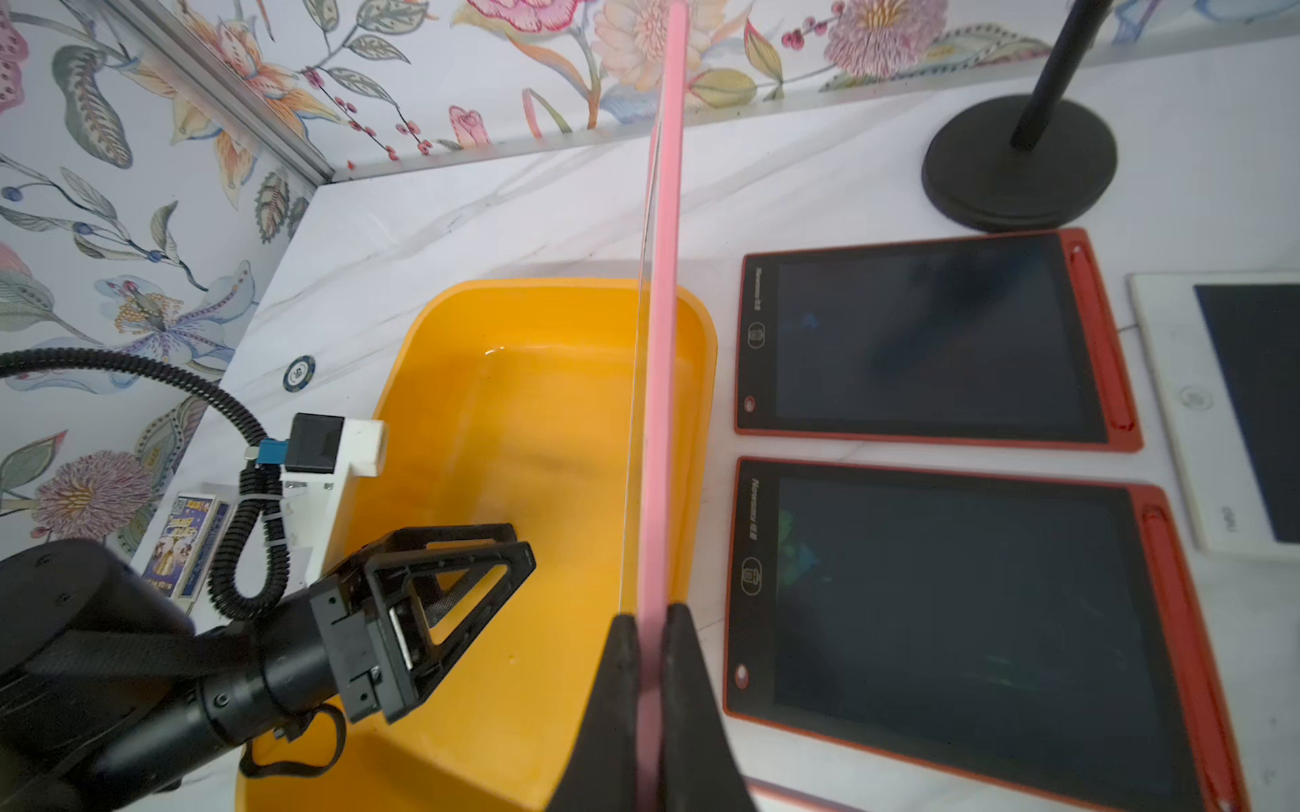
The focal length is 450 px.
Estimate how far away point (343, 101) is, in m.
0.562
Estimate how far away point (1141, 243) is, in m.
0.292
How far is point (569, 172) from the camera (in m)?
0.482
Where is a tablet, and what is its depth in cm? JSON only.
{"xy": [950, 340], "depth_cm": 30.3}
